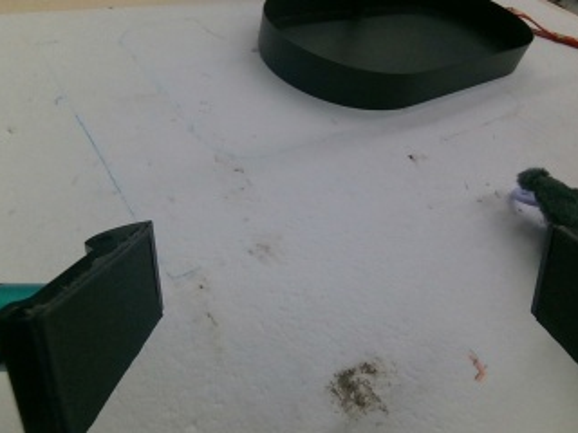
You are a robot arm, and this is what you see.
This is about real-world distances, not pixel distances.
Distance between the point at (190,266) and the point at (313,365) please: 6.6 cm
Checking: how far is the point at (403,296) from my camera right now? 17.8 cm
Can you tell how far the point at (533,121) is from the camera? 31.9 cm
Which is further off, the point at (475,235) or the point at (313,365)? the point at (475,235)
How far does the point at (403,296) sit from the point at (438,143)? 13.8 cm
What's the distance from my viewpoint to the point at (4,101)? 22.1 cm
